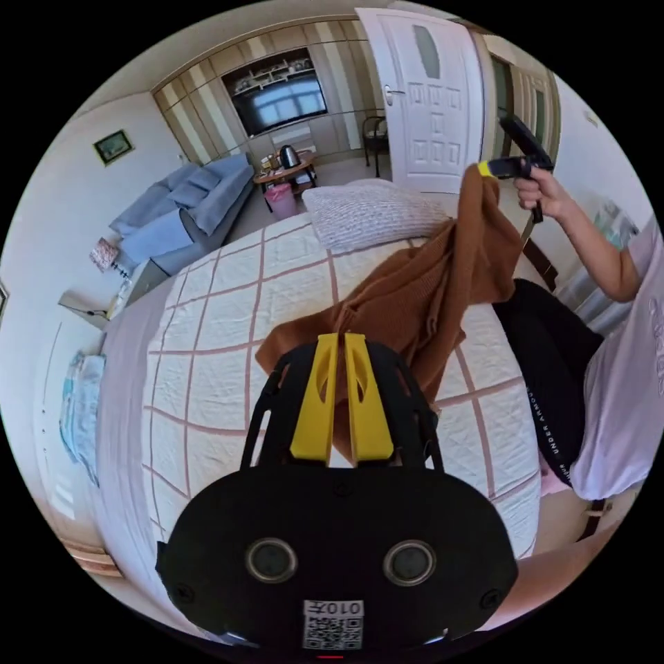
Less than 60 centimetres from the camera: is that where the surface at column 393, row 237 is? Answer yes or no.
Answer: yes
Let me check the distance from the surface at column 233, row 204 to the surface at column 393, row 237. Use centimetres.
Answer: 249.7 centimetres
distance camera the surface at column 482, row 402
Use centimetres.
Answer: 27.6 centimetres
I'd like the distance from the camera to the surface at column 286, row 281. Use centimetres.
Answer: 50.9 centimetres
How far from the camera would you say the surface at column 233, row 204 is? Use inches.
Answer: 75.4 inches
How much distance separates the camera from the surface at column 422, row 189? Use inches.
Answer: 65.5 inches
